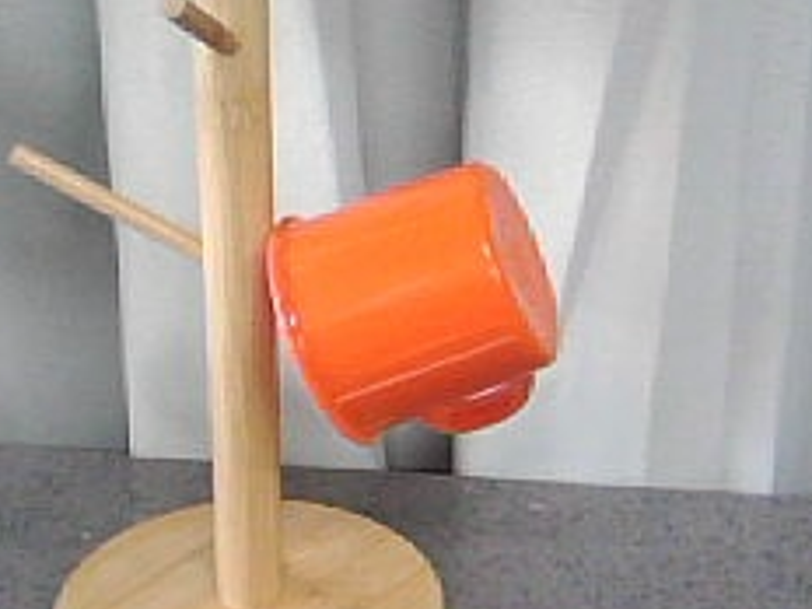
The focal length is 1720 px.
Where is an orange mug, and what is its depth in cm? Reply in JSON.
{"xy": [411, 292], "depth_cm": 49.8}
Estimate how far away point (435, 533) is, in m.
0.647
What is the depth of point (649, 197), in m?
0.620
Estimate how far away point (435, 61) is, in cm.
64.2
